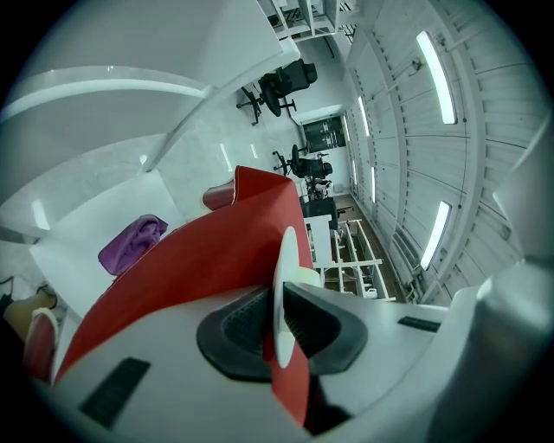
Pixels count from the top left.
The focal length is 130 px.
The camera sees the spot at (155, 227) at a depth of 0.2 metres.
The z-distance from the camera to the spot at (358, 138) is 3.2 metres.
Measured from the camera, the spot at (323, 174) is 2.1 metres away.
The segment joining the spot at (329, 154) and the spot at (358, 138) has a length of 1.0 metres.
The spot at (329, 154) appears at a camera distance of 3.6 metres.
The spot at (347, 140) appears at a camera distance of 3.3 metres.
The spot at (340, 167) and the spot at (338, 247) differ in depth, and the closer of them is the spot at (338, 247).
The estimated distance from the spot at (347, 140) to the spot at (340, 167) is 0.8 metres.
